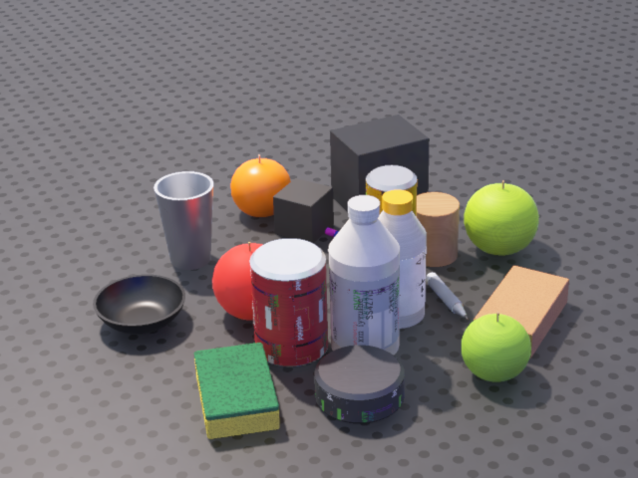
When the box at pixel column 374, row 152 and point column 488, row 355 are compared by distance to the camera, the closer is point column 488, row 355.
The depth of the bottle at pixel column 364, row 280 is 1.19 m.
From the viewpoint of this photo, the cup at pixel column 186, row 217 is 1.36 m away.
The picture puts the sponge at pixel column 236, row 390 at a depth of 1.16 m.
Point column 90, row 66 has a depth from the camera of 1.91 m.
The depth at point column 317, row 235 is 1.45 m.
